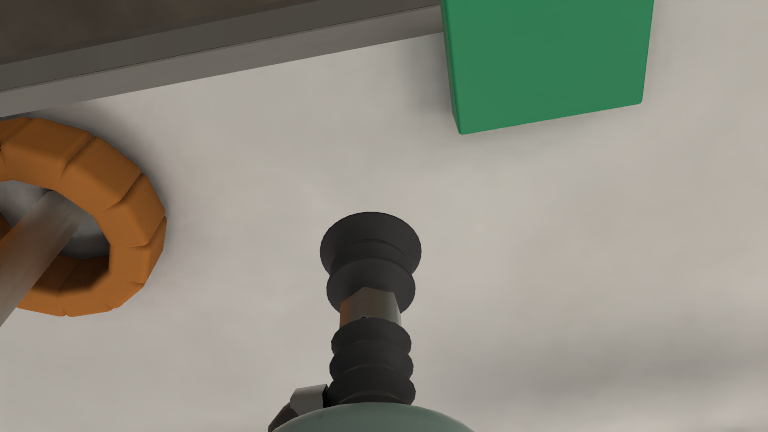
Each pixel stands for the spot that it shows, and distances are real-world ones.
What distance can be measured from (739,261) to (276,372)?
0.34m

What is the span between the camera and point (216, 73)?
0.26m

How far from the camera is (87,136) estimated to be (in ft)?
0.89

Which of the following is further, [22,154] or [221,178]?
[221,178]

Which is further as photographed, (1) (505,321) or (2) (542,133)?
(1) (505,321)

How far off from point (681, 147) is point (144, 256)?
311 millimetres

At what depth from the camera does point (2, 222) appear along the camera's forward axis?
30.2cm

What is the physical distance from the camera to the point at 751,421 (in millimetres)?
451

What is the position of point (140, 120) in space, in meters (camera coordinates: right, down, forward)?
(-0.131, -0.051, 0.273)

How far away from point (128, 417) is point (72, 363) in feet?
0.24

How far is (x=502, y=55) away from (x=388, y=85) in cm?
6.2

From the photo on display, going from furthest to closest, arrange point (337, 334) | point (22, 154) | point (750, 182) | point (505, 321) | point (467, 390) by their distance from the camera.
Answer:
point (467, 390), point (505, 321), point (750, 182), point (22, 154), point (337, 334)

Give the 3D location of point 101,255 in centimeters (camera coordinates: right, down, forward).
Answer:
(-18.2, 2.5, 32.6)

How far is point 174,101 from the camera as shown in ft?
0.88

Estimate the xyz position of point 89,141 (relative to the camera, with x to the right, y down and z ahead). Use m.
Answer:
(-0.157, -0.040, 0.270)

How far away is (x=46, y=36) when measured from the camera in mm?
999

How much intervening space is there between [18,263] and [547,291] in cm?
31.3

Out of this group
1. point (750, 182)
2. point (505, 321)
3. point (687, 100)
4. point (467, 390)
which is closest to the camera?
point (687, 100)

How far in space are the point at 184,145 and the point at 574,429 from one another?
40.1cm

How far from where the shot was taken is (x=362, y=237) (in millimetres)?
116

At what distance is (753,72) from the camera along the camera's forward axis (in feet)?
0.87

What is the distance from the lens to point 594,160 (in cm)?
29.4
